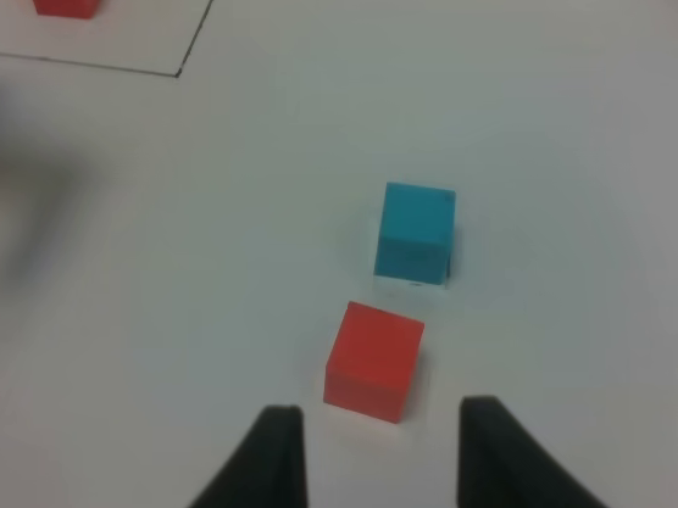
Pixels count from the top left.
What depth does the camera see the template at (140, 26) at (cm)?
About 56.3 cm
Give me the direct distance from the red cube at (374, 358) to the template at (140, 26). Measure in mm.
About 342 mm
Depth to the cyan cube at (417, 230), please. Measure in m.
About 0.410 m
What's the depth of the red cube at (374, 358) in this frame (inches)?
About 14.3 in
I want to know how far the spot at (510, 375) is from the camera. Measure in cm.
About 40.4 cm
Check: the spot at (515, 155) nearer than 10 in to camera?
No
